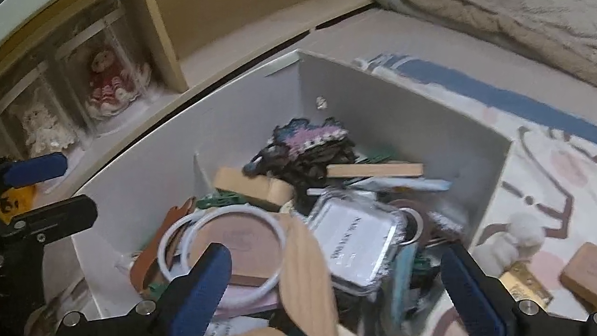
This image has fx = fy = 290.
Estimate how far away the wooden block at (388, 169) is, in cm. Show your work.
Actual size ≈ 9.7 cm
Opposite edges: (327, 170), (422, 169)
Apparent size = √((422 - 327)² + (170 - 169)²) = 95 px
Distance = focal length × actual size / apparent size = 290 × 9.7 / 95 = 29.6 cm
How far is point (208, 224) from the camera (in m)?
0.213
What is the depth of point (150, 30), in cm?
41.0
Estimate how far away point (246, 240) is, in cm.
20.7
